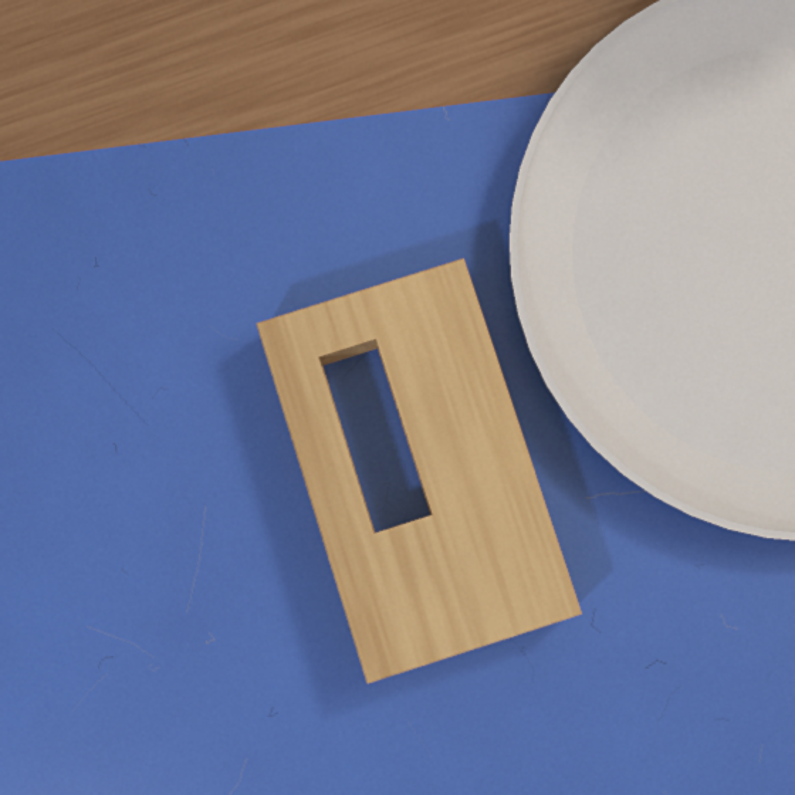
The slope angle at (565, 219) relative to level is 21°.
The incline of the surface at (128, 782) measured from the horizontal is 0°.
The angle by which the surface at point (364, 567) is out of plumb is 90°.
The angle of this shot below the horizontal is 83°.
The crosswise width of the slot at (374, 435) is 18 millimeters.
